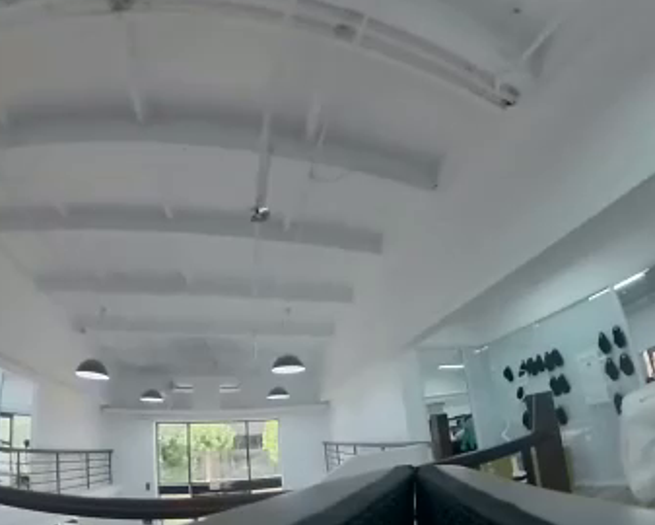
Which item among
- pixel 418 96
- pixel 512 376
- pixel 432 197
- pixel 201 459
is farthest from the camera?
pixel 201 459

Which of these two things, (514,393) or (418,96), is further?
(514,393)

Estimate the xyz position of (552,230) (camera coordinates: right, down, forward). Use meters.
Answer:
(1.350, -0.260, 1.483)

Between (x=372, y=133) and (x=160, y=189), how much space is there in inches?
89.72

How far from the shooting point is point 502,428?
11.096 feet

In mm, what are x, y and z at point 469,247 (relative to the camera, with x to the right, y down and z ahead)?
(1164, -156, 2280)

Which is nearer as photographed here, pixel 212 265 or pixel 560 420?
pixel 560 420

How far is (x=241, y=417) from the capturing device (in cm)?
588.2

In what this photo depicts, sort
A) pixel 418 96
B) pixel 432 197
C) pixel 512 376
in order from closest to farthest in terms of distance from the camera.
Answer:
pixel 418 96, pixel 432 197, pixel 512 376

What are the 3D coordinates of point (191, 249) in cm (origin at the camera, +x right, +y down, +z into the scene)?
(-184.8, -20.8, 408.4)

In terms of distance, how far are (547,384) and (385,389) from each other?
231.0cm

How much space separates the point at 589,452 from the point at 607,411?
1.910ft

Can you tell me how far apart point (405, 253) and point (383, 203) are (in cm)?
65.4

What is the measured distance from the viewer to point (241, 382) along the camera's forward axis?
623.0 cm

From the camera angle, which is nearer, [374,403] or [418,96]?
[418,96]

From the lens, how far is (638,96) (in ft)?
3.177

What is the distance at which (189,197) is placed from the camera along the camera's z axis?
3353mm

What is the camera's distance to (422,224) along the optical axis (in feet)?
10.167

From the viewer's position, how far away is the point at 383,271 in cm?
398.6

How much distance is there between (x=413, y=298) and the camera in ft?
10.176

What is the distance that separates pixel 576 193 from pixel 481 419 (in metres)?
3.681

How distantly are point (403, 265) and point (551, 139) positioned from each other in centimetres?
214.2

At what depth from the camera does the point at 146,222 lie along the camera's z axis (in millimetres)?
3492
